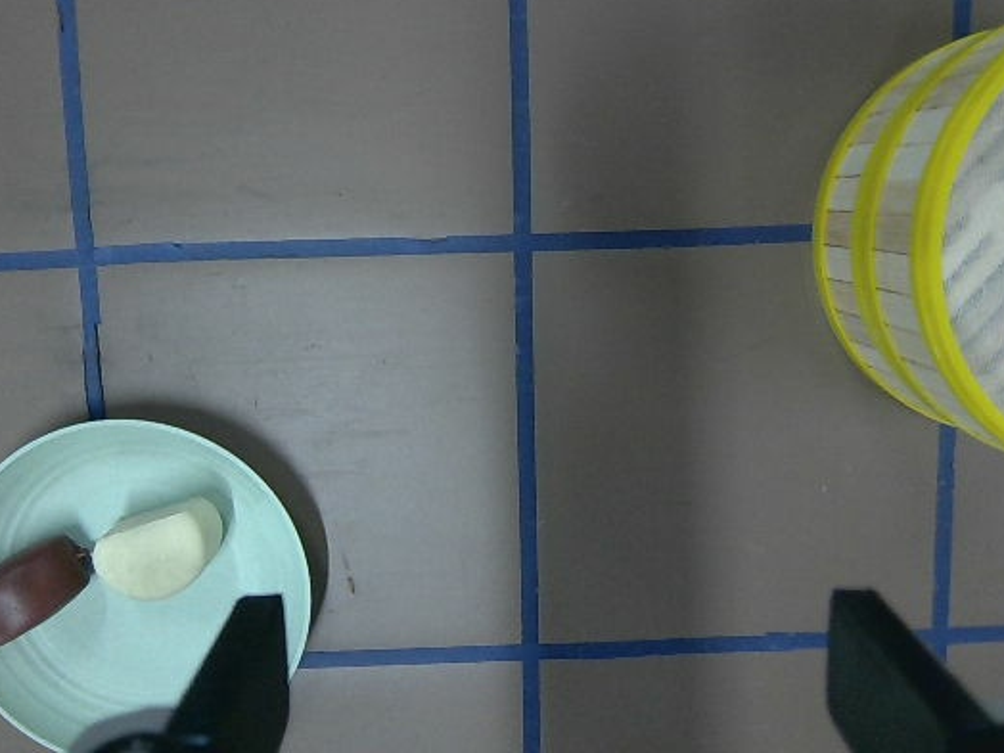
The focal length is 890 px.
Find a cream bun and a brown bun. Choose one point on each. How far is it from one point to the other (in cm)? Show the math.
Cream bun: at (161, 548), depth ≈ 46.6 cm
Brown bun: at (23, 593), depth ≈ 46.7 cm
Gap across the image ≈ 7.7 cm
Depth gap = 46.7 - 46.6 = 0.1 cm
Straight-line distance = √(gap across the image² + depth gap²) = √(7.7² + 0.1²) = 7.7 cm
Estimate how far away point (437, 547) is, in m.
0.512
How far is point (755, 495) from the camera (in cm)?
51.1
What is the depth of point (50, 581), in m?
0.473
